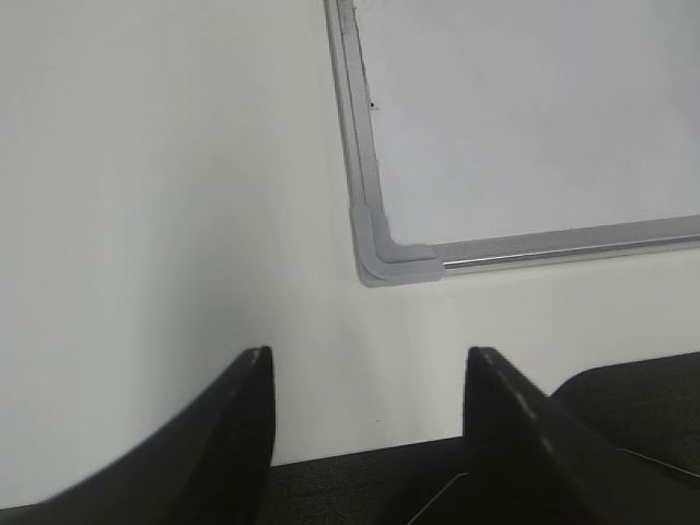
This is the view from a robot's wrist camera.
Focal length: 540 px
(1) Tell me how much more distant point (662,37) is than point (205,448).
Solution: 287 mm
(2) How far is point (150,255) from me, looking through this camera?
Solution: 326 mm
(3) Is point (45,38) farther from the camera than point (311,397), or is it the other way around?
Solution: point (45,38)
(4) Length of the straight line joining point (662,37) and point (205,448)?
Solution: 405 mm
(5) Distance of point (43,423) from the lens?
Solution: 297 mm
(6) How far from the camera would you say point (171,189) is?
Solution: 339 mm
